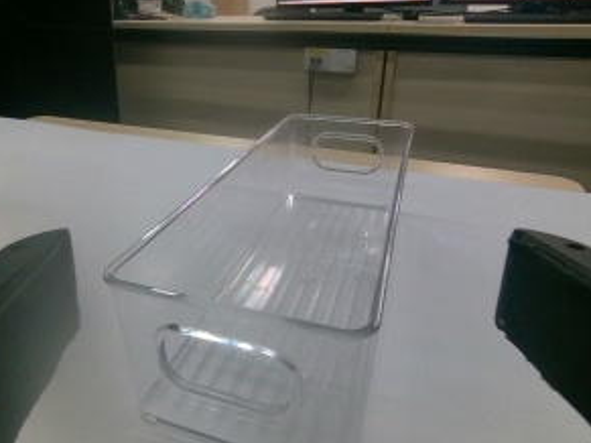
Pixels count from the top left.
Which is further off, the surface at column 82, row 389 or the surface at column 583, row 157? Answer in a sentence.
Out of the surface at column 82, row 389 and the surface at column 583, row 157, the one further from the camera is the surface at column 583, row 157.
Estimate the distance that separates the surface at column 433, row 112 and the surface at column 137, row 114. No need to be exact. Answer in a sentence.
From the surface at column 433, row 112 to the surface at column 137, row 114 it is 4 ft.
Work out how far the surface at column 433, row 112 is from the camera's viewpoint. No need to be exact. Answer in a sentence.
The surface at column 433, row 112 appears at a camera distance of 5 ft.
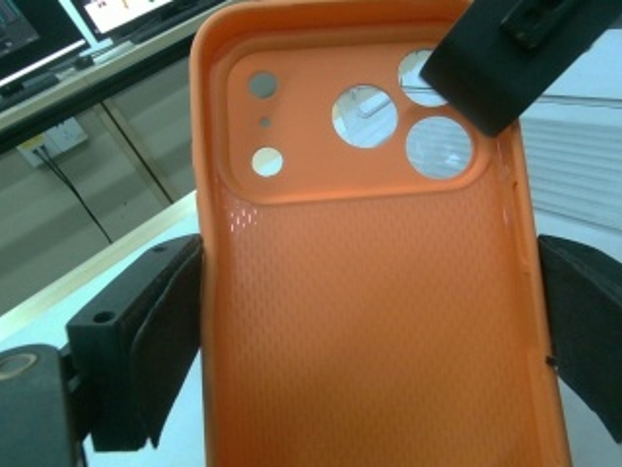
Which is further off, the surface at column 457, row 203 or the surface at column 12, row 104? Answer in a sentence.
Out of the surface at column 457, row 203 and the surface at column 12, row 104, the one further from the camera is the surface at column 12, row 104.
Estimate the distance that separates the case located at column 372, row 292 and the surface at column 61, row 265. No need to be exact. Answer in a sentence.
From the case located at column 372, row 292 to the surface at column 61, row 265 it is 5 ft.
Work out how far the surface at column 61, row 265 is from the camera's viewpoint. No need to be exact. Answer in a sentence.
The surface at column 61, row 265 appears at a camera distance of 4 ft.
